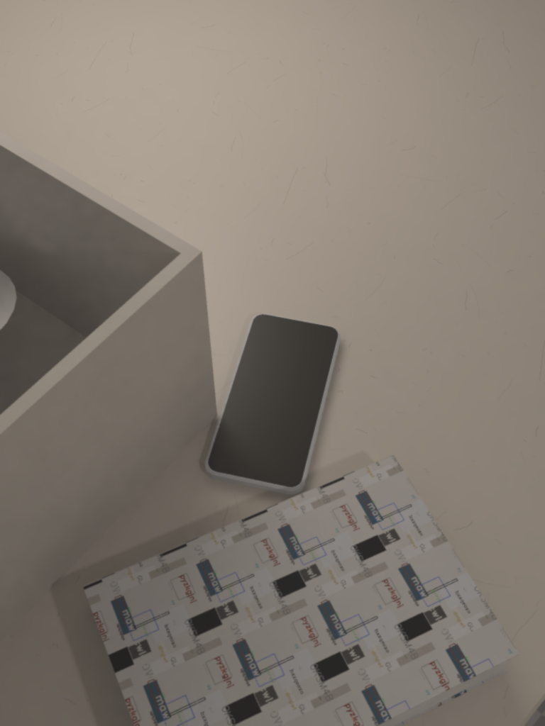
how far apart the book at x=303, y=615 and the phone at x=274, y=404
A) 7.7 cm B) 16.4 cm C) 34.9 cm
-> B) 16.4 cm
How far does the camera sit from point x=58, y=342?
A) 131.9 cm B) 69.1 cm
-> B) 69.1 cm
At what distance from the camera does point x=25, y=610 appear?
A) 5.9 cm B) 56.9 cm C) 12.6 cm D) 26.8 cm
-> B) 56.9 cm
